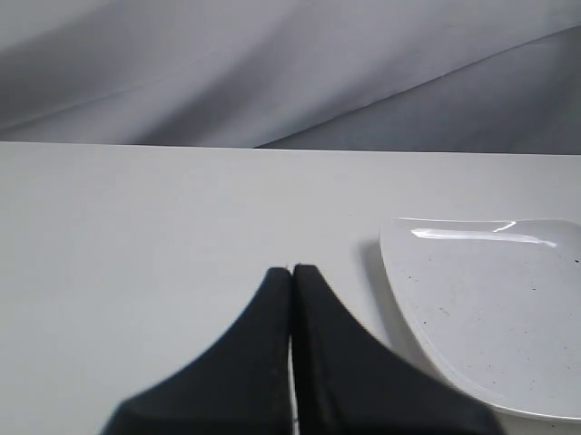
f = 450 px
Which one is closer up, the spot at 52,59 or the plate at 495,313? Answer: The plate at 495,313
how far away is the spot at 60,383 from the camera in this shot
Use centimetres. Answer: 31.1 cm
